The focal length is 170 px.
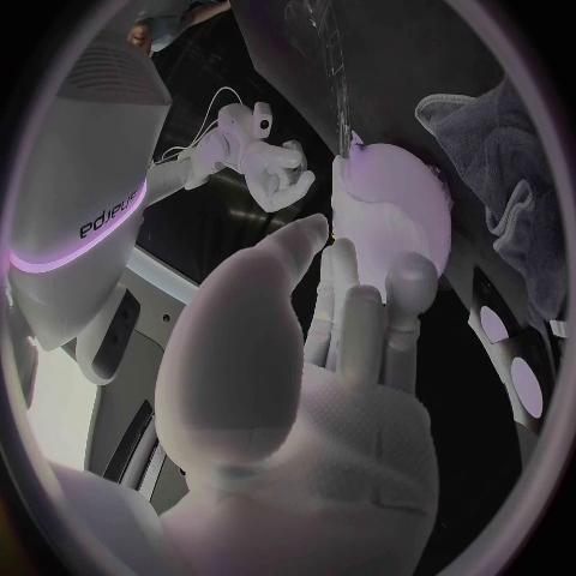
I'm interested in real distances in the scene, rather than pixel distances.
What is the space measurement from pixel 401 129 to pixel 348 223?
12.7 cm

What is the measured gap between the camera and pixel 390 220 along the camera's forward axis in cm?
13.4

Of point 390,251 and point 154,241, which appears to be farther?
point 154,241

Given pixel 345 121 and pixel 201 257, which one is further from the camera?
pixel 201 257

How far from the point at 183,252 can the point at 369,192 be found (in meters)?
1.644

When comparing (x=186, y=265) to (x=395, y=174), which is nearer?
(x=395, y=174)

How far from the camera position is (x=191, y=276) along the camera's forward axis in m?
1.453

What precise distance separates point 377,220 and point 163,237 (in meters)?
1.712

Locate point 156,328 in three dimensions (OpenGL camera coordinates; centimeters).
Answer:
(-114.9, -26.8, -109.4)

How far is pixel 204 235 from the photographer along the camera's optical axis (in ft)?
4.356

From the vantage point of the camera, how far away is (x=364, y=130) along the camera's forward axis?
0.679 ft

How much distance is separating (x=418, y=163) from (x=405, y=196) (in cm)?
4.5

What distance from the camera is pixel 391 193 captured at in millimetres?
130

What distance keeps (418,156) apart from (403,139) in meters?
0.025

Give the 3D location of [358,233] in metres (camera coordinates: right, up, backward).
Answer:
(0.073, 0.048, -0.164)

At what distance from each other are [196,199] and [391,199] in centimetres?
149.2

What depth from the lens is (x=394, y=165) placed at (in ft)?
0.422

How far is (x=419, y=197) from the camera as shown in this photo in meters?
0.120

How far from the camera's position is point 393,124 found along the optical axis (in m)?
0.142

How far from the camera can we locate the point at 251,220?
1360 millimetres

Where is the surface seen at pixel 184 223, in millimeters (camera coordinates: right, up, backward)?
(-964, 471, -1236)
